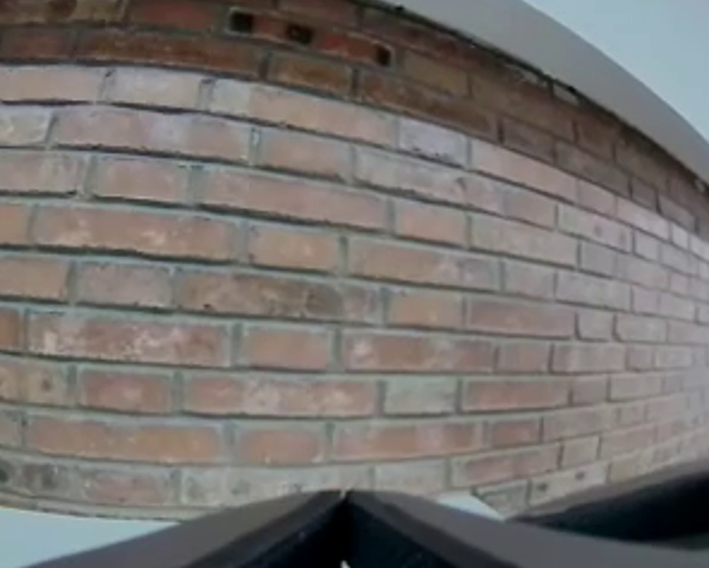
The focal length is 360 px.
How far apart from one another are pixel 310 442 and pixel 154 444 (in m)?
0.179

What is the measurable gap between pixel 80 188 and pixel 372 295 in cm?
35.8

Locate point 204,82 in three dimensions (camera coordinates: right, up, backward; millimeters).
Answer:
(-172, 241, -379)

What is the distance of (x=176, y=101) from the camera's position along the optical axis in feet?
1.206

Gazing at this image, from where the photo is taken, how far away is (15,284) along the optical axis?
11.80 inches

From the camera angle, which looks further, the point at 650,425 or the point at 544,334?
the point at 650,425

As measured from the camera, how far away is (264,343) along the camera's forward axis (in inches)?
15.37

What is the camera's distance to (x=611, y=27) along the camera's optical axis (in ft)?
1.475

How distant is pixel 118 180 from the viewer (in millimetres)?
344

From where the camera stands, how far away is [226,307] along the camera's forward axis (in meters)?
0.378

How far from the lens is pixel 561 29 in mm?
411

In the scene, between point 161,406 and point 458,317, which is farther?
point 458,317

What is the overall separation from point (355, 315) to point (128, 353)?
26.1 cm

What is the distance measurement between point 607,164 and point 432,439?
0.604 meters

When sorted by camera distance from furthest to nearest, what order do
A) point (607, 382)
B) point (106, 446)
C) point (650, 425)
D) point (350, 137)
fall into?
point (650, 425) > point (607, 382) > point (350, 137) > point (106, 446)

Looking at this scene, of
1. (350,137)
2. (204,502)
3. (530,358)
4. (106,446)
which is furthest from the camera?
(530,358)

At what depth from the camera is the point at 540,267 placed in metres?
0.534

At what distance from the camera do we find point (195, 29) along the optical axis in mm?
376

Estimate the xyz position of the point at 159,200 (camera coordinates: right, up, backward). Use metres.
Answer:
(-0.211, 0.094, -0.359)

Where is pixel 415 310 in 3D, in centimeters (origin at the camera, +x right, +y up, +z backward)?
(7.8, -3.3, -45.6)

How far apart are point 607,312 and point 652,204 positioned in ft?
1.003

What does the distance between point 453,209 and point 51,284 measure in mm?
497

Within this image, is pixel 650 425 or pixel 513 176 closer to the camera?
pixel 513 176
